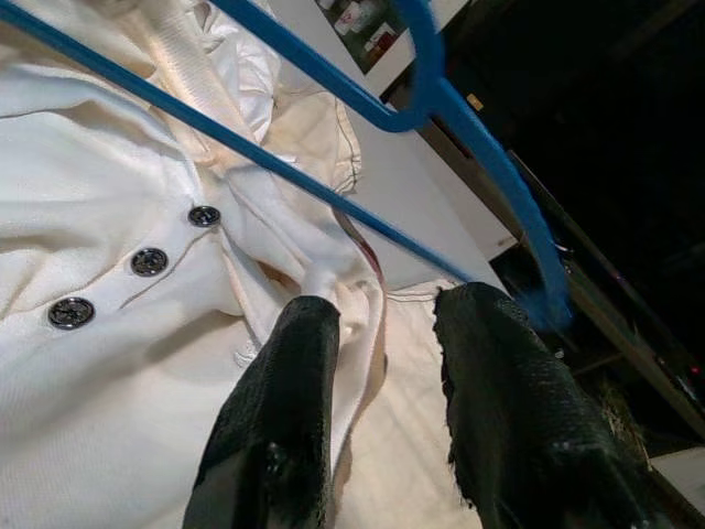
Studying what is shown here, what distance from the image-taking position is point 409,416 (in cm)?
32.8

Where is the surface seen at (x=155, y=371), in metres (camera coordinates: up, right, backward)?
(-0.034, -0.060, -0.136)

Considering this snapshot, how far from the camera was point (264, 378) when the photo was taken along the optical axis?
6.9 centimetres

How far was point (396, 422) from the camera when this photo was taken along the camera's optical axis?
0.313 metres

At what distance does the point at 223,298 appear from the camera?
0.547 feet

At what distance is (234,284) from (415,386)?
227mm

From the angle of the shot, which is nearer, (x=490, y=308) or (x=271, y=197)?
(x=490, y=308)

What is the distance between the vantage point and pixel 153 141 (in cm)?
18.4

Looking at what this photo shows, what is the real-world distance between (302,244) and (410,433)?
19.9 centimetres

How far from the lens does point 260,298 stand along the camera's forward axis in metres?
0.174

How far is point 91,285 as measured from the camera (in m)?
0.140

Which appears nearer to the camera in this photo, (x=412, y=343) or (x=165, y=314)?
(x=165, y=314)

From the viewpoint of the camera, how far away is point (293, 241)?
0.179 m

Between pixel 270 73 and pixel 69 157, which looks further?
pixel 270 73

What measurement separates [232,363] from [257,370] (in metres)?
0.093

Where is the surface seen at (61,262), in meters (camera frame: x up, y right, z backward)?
(-0.001, -0.092, -0.141)

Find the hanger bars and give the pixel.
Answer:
(332, 85)

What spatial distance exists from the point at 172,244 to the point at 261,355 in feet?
0.348
